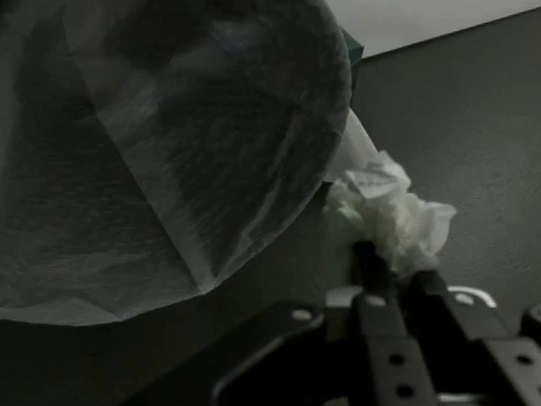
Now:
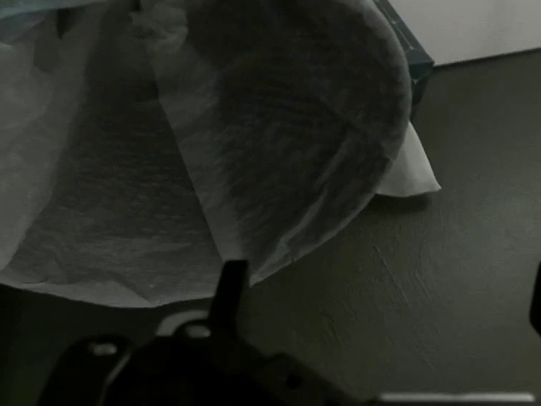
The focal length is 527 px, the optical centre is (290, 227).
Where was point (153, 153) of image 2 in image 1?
[98, 168]
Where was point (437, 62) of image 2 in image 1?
[365, 51]
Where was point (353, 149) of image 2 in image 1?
[300, 130]
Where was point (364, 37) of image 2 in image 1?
[297, 8]
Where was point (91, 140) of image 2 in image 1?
[31, 161]
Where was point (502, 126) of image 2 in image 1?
[435, 105]
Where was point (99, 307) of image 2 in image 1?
[63, 335]
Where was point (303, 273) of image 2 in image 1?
[268, 268]
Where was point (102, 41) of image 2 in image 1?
[28, 62]
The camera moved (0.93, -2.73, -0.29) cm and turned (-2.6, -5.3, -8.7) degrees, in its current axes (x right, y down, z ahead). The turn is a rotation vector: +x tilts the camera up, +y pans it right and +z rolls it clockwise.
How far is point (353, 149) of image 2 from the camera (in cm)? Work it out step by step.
Same point in image 1: (300, 130)
Lens distortion: small
Without the rotation = (300, 130) rotated by (2.6, 5.3, 8.7) degrees = (366, 111)
Shift in y = 111 - 149 = -38 px
Pixels from centre = 111 - 227 = -116 px
Depth = (focal length * move down - pixels from centre * move ahead) / shift = (527 * (-2.73) - (-116) * (-0.29)) / (-38) = (-1438.71 - 33.64) / (-38) = -1472.35 / (-38) = 38.7 cm
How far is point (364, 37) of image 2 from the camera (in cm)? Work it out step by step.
Same point in image 1: (297, 8)
Lens distortion: small
Without the rotation = (297, 8) rotated by (2.6, 5.3, 8.7) degrees = (382, -15)
Shift in y = -15 - 37 = -52 px
Pixels from centre = -15 - 227 = -242 px
Depth = (focal length * move down - pixels from centre * move ahead) / shift = (527 * (-2.73) - (-242) * (-0.29)) / (-52) = (-1438.71 - 70.18) / (-52) = -1508.89 / (-52) = 29.0 cm
